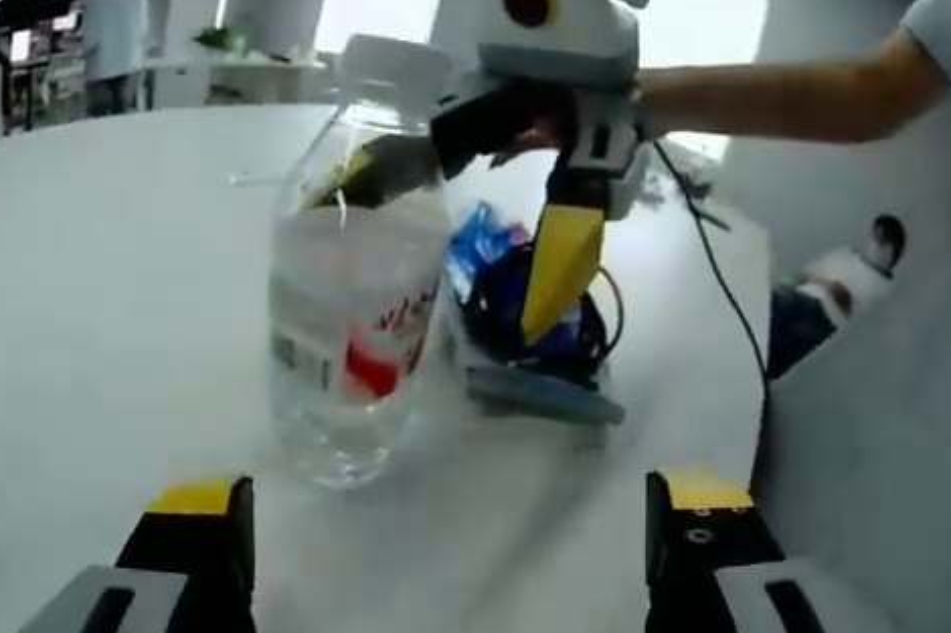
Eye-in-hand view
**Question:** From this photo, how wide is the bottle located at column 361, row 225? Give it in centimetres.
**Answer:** 5.2cm

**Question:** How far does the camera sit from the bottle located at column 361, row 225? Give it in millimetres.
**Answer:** 115mm

